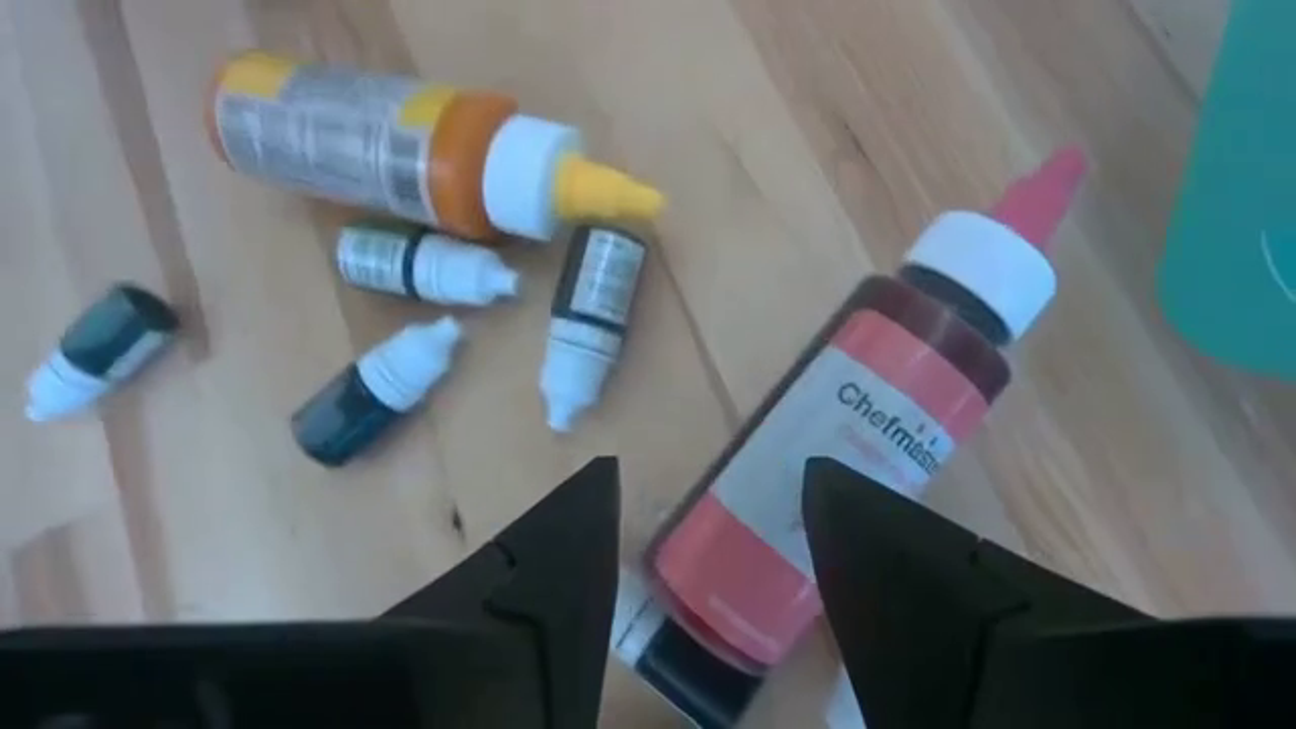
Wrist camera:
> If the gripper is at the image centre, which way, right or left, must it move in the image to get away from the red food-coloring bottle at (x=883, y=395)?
left
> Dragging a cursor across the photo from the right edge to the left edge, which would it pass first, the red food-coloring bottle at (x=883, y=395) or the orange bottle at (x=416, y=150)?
the red food-coloring bottle
